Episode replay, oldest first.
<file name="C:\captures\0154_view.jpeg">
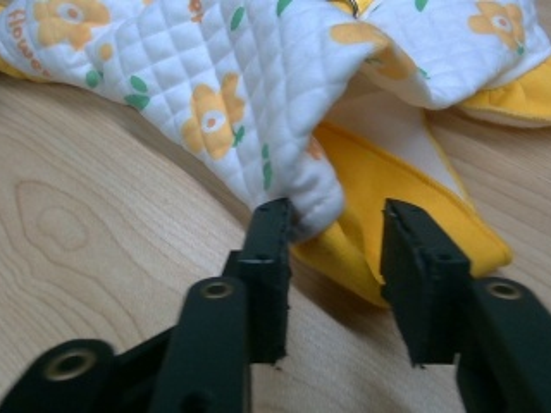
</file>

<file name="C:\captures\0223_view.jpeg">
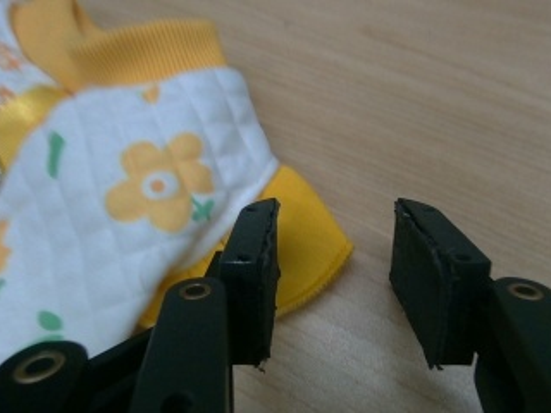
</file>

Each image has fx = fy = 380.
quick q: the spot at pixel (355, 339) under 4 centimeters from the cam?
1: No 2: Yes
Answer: 1
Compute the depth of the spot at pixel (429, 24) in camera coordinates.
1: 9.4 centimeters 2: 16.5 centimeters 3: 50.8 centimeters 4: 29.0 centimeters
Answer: 2
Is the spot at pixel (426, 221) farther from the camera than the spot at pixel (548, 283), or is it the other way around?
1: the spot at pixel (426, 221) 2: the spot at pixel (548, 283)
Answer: 2
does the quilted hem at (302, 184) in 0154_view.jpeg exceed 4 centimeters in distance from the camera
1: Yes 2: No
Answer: 1
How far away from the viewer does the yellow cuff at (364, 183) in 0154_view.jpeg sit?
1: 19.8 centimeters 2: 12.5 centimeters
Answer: 2
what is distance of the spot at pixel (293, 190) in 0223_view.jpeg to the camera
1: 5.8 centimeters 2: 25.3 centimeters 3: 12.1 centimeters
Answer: 3
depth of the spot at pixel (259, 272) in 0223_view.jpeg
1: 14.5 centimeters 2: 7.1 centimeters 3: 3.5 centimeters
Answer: 2
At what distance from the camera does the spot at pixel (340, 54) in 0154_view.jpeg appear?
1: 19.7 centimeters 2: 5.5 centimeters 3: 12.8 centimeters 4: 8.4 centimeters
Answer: 4
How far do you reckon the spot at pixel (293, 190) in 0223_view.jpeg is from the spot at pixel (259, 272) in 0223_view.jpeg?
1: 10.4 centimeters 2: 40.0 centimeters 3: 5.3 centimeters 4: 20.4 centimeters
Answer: 3
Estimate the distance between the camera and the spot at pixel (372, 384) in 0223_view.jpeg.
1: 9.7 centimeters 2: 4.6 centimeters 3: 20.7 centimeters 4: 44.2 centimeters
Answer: 1
